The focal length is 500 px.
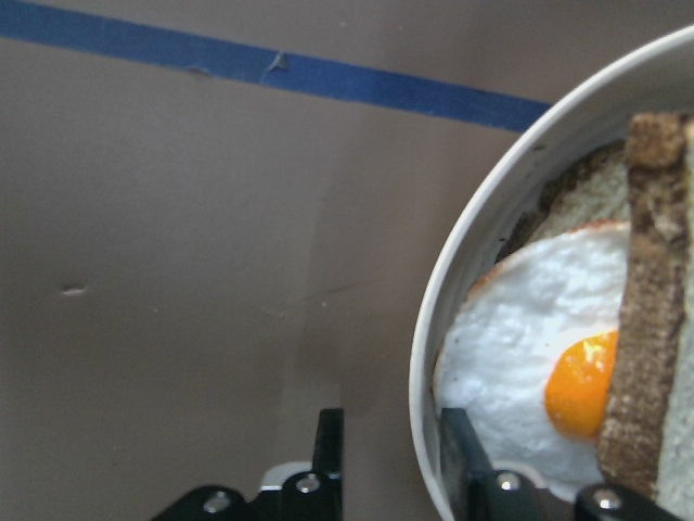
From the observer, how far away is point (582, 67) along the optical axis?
0.493 feet

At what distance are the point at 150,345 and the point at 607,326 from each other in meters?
0.135

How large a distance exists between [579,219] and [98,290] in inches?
5.62

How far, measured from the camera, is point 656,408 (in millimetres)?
119

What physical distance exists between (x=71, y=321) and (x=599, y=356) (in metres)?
0.153

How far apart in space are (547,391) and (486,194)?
0.058 m

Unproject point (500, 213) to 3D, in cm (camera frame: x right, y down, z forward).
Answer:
(4.5, -1.5, 15.1)

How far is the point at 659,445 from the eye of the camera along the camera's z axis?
119mm

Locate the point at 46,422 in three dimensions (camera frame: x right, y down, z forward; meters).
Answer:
(-0.097, 0.051, 0.160)

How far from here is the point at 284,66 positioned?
0.141 m

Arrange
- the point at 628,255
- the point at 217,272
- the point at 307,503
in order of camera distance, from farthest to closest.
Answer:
the point at 217,272 > the point at 628,255 > the point at 307,503

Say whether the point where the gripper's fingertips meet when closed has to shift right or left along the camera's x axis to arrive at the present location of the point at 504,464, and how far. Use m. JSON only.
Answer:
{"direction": "right", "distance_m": 0.032}

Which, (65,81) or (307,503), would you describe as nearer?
(307,503)

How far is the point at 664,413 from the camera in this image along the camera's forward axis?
11.9cm

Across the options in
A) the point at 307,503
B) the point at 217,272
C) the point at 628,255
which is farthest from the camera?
the point at 217,272

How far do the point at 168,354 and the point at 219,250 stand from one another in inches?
1.49

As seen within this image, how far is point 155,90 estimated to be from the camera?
0.458ft

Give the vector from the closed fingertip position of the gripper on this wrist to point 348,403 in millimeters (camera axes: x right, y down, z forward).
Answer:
(-13, -10, 9)

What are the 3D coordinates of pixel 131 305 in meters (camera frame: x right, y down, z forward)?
(-0.067, 0.013, 0.154)

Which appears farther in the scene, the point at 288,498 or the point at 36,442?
the point at 36,442

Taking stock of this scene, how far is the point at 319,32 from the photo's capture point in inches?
5.52

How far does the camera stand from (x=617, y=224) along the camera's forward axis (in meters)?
0.137

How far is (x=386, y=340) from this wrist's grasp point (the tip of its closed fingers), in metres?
0.032

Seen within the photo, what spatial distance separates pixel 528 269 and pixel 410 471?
88 millimetres

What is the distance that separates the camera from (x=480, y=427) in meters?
0.142

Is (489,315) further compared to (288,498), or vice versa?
(489,315)
